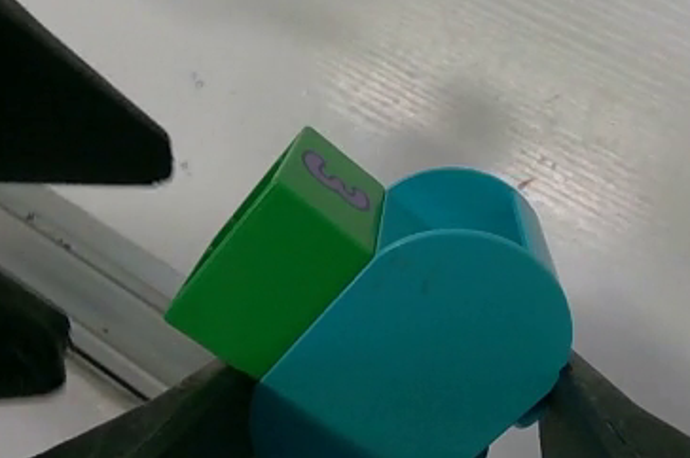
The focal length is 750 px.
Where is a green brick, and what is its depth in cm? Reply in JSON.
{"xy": [273, 279], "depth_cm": 11.6}
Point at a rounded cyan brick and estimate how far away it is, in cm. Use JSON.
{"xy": [416, 354], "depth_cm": 12.1}
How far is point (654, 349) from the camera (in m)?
0.278
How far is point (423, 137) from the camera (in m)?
0.310
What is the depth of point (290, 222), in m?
0.113
